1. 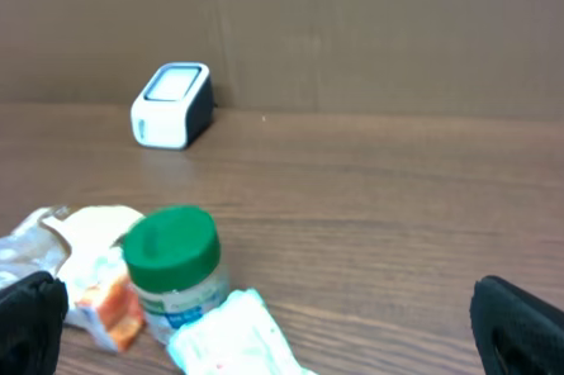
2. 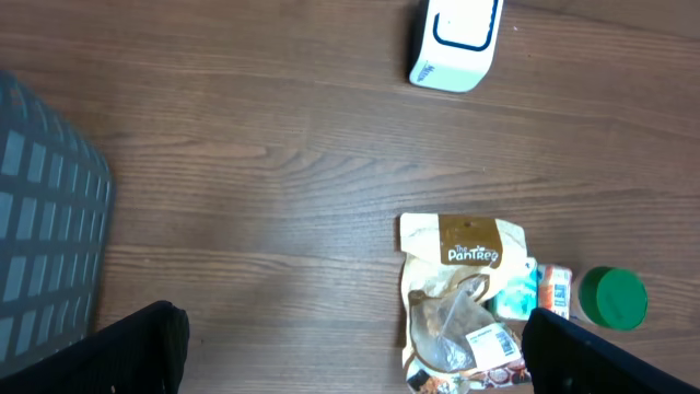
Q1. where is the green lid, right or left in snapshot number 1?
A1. Left

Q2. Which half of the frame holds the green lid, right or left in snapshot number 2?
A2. Right

